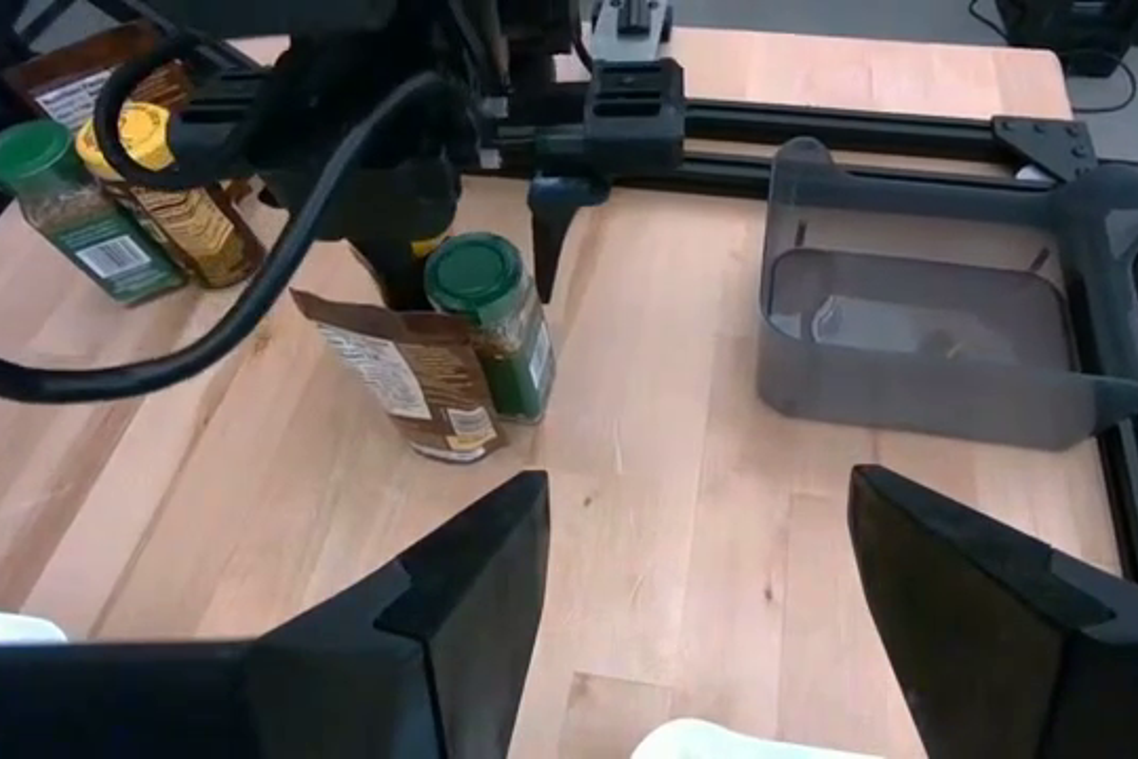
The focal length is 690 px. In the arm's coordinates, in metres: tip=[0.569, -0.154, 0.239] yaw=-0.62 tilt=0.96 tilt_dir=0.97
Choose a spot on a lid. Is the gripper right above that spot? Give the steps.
Lid: pixel (473, 270)
Where the gripper would land: (674, 723)
Error right in the image ~ -0.085 m
Error up in the image ~ 0.163 m
Image right, in the arm's axes = (cos(yaw), sin(yaw)) = (cos(-0.62), sin(-0.62)) = (0.814, -0.581)
Image up, in the arm's axes = (-sin(yaw), cos(yaw)) = (0.581, 0.814)
Move = error right * image right + error up * image up = -0.085 * (0.814, -0.581) + 0.163 * (0.581, 0.814) = (0.026, 0.182) m
New position = tip + move = (0.569, -0.154) + (0.026, 0.182) = (0.595, 0.028) m
Distance to move = sqrt(0.026**2 + 0.182**2) = 0.184 m
Lined up (within 0.02 m)? 0.184 >= 0.02, so no
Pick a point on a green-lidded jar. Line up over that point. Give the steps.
Green-lidded jar: pixel (28, 159)
Where the gripper would land: (674, 723)
Error right in the image ~ -0.326 m
Error up in the image ~ 0.245 m
Image right, in the arm's axes = (cos(yaw), sin(yaw)) = (cos(-0.62), sin(-0.62)) = (0.814, -0.581)
Image up, in the arm's axes = (-sin(yaw), cos(yaw)) = (0.581, 0.814)
Move = error right * image right + error up * image up = -0.326 * (0.814, -0.581) + 0.245 * (0.581, 0.814) = (-0.123, 0.389) m
New position = tip + move = (0.569, -0.154) + (-0.123, 0.389) = (0.446, 0.235) m
Distance to move = sqrt((-0.123)**2 + 0.389**2) = 0.408 m
Lined up before moving (within 0.02 m)? 0.408 >= 0.02, so no
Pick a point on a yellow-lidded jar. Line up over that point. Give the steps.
Yellow-lidded jar: pixel (207, 239)
Where the gripper would land: (674, 723)
Error right in the image ~ -0.268 m
Error up in the image ~ 0.250 m
Image right, in the arm's axes = (cos(yaw), sin(yaw)) = (cos(-0.62), sin(-0.62)) = (0.814, -0.581)
Image up, in the arm's axes = (-sin(yaw), cos(yaw)) = (0.581, 0.814)
Move = error right * image right + error up * image up = -0.268 * (0.814, -0.581) + 0.250 * (0.581, 0.814) = (-0.073, 0.359) m
New position = tip + move = (0.569, -0.154) + (-0.073, 0.359) = (0.496, 0.205) m
Distance to move = sqrt((-0.073)**2 + 0.359**2) = 0.366 m
Lined up before moving (within 0.02 m)? 0.366 >= 0.02, so no
